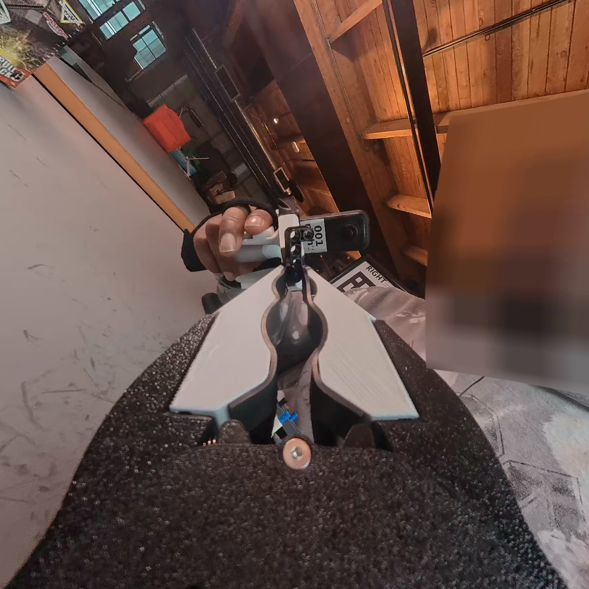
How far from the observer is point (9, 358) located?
126 millimetres

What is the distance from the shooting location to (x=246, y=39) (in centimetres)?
394.6

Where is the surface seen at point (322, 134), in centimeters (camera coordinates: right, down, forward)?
(45.6, -256.8, 397.5)

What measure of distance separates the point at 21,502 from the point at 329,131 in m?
4.670

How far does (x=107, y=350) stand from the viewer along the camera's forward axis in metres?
0.183

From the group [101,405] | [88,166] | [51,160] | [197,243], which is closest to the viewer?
[101,405]

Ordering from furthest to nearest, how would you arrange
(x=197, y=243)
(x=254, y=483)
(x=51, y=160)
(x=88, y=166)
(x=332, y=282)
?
(x=332, y=282)
(x=88, y=166)
(x=51, y=160)
(x=197, y=243)
(x=254, y=483)

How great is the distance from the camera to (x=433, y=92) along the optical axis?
2.784 m

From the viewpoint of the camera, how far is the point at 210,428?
6.1cm

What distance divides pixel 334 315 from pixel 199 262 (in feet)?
0.648

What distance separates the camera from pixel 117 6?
126.51 inches

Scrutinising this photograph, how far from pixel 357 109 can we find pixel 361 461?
4656mm

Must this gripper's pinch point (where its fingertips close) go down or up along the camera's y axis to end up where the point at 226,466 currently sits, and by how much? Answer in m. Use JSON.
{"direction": "down", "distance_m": 0.049}

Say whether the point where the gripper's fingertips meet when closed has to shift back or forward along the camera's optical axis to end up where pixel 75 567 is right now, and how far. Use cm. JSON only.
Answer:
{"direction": "back", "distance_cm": 11.5}

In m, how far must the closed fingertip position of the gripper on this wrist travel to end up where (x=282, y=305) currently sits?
0.279

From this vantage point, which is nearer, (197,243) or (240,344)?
(240,344)

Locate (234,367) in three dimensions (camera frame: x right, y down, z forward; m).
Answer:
(-0.018, 0.022, 0.075)

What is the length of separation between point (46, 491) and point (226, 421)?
0.367 ft

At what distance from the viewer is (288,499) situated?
45 mm

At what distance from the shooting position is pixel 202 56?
166.52 inches

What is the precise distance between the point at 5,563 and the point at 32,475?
0.028 meters

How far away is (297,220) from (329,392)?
150mm

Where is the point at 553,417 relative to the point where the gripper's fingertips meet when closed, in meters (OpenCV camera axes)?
(0.247, 0.132, 0.083)

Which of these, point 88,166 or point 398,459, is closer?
point 398,459

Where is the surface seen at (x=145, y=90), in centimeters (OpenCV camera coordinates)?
(-242.2, -330.8, 401.1)

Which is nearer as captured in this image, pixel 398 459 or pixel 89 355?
pixel 398 459

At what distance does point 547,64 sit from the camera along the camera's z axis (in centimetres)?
191.5
